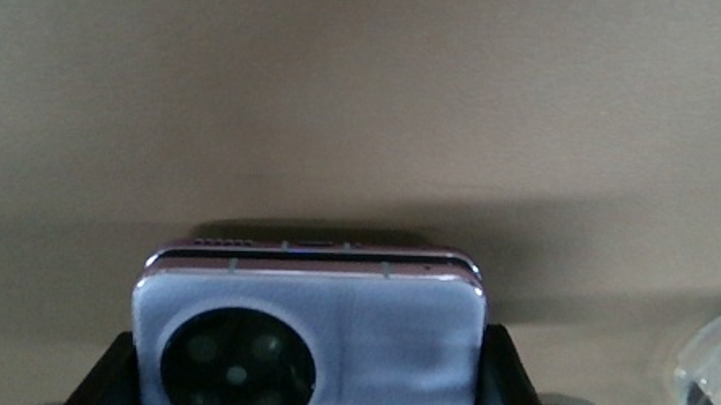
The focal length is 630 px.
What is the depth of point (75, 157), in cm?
13.2
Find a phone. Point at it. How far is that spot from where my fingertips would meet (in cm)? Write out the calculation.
Where the fingertips would meet: at (312, 345), depth: about 16.4 cm
Phone: at (310, 376), depth: about 13.5 cm
Forward = object depth - fingertip depth = 13.5 - 16.4 = -2.9 cm
Right of the fingertips: about 0.1 cm
Down from the fingertips: about -0.4 cm
Total distance = sqrt(forward^2 + right^2 + down^2) = sqrt((-2.9)^2 + 0.1^2 + (-0.4)^2) = 2.9 cm
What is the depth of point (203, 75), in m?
0.122
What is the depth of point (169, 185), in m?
0.136
